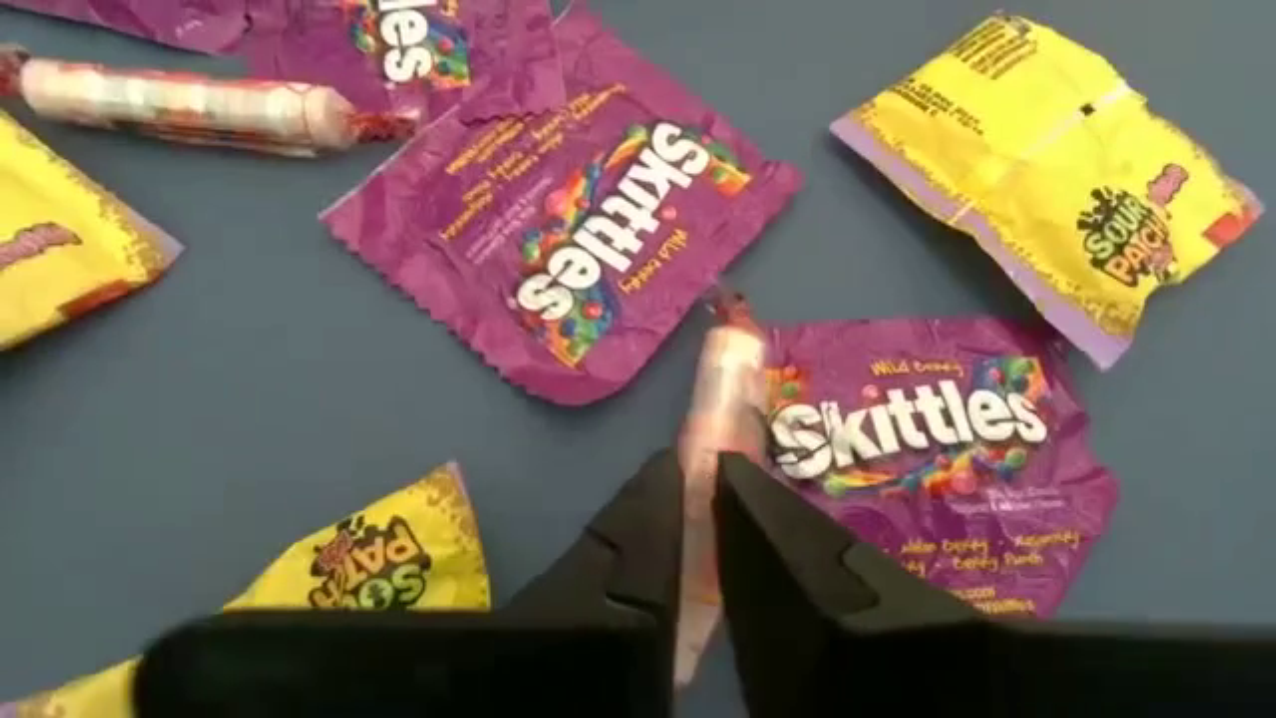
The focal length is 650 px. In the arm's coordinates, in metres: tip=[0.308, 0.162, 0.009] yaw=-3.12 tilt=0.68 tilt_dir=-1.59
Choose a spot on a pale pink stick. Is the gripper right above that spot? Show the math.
Pale pink stick: pixel (720, 389)
Spot straight below the gripper: (692, 487)
Error right in the picture ≈ 0.004 m
Error up in the picture ≈ 0.018 m
Picture right, in the arm's axes = (cos(yaw), sin(yaw)) = (cos(-3.12), sin(-3.12)) = (-1.000, -0.022)
Picture up, in the arm's axes = (-sin(yaw), cos(yaw)) = (0.022, -1.000)
Move = error right × picture right + error up × picture up = 0.004 × (-1.000, -0.022) + 0.018 × (0.022, -1.000) = (-0.004, -0.018) m
New position = tip + move = (0.308, 0.162) + (-0.004, -0.018) = (0.304, 0.144) m
Length of the move = √((-0.004)² + (-0.018)²) = 0.018 m
Lined up (within 0.02 m)? 0.018 < 0.02, so yes
